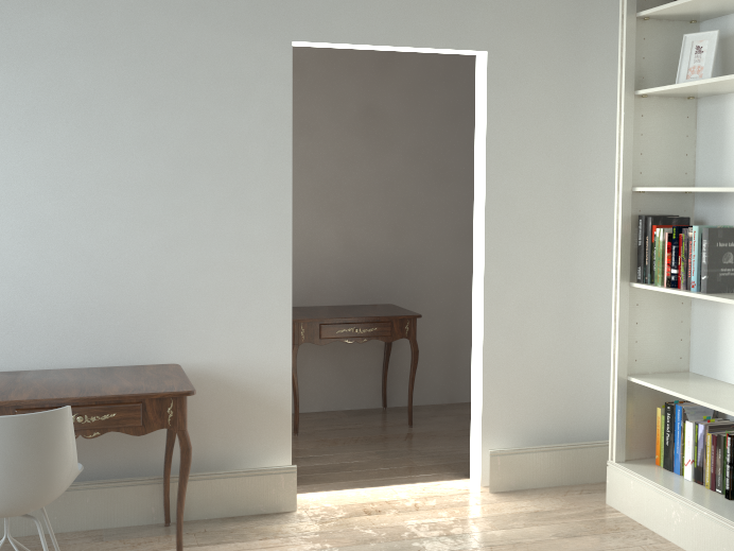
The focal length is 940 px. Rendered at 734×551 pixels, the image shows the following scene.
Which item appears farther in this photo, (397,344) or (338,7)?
(397,344)

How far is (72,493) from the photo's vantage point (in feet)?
12.4

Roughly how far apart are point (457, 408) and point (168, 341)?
2.56m

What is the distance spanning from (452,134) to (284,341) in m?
2.40

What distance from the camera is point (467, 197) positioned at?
602 cm

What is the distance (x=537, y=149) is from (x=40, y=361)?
237 centimetres

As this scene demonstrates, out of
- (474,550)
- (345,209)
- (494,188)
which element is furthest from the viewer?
(345,209)

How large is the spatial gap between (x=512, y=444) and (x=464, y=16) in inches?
78.0

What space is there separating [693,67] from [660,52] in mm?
233

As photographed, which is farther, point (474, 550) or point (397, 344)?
point (397, 344)

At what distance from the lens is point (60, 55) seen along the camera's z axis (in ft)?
12.1

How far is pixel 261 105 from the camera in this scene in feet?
12.9

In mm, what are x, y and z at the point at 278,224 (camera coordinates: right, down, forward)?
(-379, -218, 4015)

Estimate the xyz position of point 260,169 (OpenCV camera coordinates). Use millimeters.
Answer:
(-452, -450, 3969)

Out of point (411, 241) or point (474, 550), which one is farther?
point (411, 241)

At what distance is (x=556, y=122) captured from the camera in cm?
437

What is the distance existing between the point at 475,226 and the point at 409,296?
5.33 feet

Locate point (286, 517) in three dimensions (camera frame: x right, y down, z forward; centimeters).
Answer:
(-34, 101, 397)

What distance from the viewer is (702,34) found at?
3.85m

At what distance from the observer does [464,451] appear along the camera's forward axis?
4994 mm

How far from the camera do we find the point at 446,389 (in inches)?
240

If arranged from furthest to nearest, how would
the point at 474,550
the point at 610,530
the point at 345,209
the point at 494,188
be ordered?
the point at 345,209, the point at 494,188, the point at 610,530, the point at 474,550

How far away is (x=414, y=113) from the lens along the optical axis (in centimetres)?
586
